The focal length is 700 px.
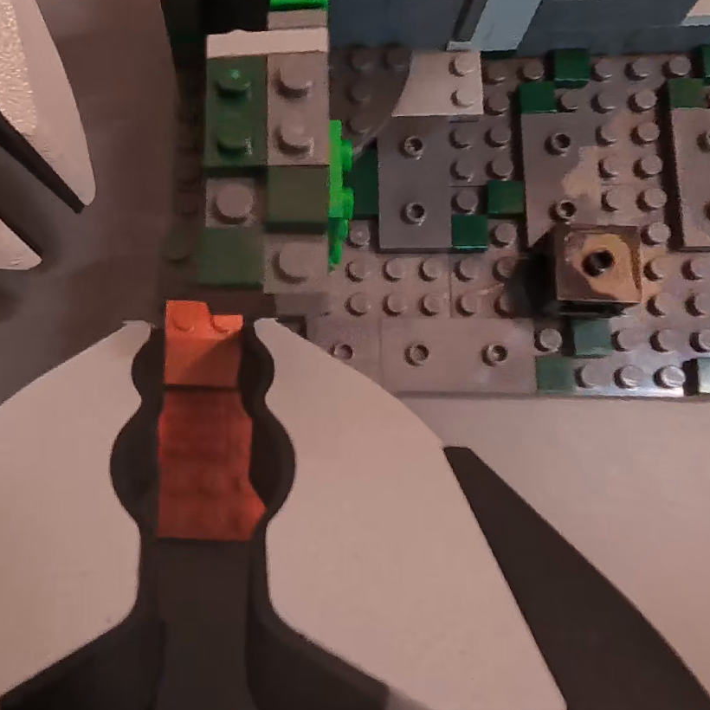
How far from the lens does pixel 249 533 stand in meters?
0.146

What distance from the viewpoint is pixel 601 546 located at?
0.526ft

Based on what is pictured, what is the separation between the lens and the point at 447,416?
162mm

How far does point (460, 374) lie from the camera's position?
0.520 feet

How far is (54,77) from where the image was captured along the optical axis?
121 millimetres

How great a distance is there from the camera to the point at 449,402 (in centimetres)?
16.3

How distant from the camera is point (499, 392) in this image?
160mm

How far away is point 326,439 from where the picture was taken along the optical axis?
9.7 cm
